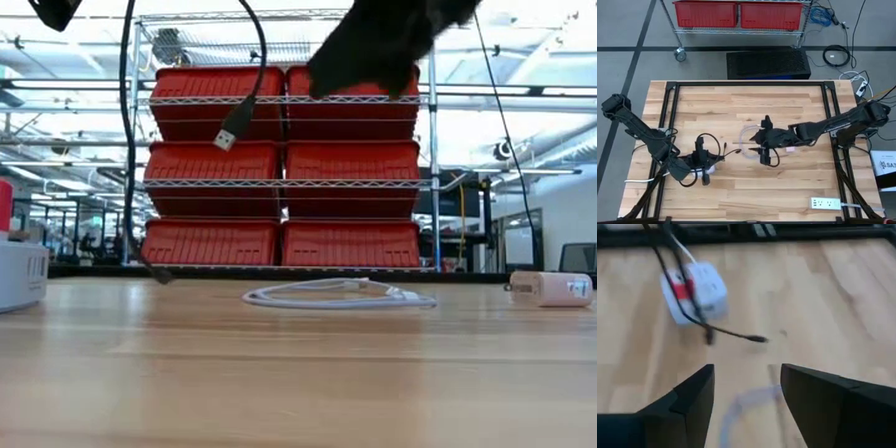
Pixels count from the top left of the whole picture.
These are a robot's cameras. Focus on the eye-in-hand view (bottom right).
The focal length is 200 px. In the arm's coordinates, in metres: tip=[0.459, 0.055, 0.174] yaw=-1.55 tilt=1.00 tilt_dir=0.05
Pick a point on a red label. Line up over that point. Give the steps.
Red label: at (681, 291)
Going straight down, the gripper lands at: (739, 435)
Gap right in the picture ≈ -0.084 m
Gap up in the picture ≈ 0.187 m
Picture right, in the arm's axes = (cos(yaw), sin(yaw)) = (cos(-1.55), sin(-1.55)) = (0.021, -1.000)
Picture up, in the arm's axes = (-sin(yaw), cos(yaw)) = (1.000, 0.021)
Move = gap right · picture right + gap up · picture up = -0.084 · (0.021, -1.000) + 0.187 · (1.000, 0.021) = (0.185, 0.088) m
Target = tip + move = (0.459, 0.055) + (0.185, 0.088) = (0.644, 0.143) m
Length of the move = √(0.185² + 0.088²) = 0.205 m
Already lined up (within 0.02 m)? 0.205 ≥ 0.02, so no
